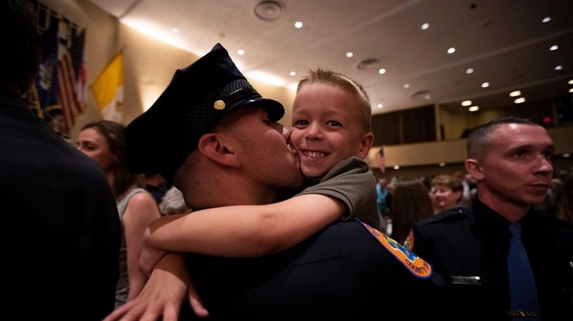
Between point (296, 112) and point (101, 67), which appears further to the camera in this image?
point (101, 67)

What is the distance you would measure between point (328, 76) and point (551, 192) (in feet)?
21.3

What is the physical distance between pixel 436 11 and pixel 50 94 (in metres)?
8.46

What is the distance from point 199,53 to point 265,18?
9.11 ft

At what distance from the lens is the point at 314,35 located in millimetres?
8203

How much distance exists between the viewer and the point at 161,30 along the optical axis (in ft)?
25.4

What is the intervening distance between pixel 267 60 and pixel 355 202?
9.39 metres

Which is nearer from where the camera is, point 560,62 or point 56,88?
point 56,88

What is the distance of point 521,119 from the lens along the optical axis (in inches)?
70.6

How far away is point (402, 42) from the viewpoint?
876 centimetres

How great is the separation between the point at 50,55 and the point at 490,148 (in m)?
6.59

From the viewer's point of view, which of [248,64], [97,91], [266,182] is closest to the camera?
[266,182]

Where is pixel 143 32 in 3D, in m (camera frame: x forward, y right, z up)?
(7.73, -3.72, 3.32)

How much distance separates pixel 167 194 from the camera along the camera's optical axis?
10.6ft

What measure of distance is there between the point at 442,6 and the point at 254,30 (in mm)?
4622

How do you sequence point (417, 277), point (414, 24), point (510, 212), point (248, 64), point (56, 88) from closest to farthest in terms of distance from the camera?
point (417, 277) < point (510, 212) < point (56, 88) < point (414, 24) < point (248, 64)

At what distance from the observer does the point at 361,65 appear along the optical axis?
33.5 ft

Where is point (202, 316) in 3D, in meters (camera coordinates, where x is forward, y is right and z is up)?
(0.69, -0.19, -0.36)

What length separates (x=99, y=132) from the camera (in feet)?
7.39

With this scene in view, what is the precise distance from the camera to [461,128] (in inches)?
653

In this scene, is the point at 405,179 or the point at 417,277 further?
the point at 405,179

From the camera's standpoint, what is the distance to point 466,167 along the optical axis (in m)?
1.94

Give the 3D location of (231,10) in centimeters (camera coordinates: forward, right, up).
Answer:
(696, -130, 349)
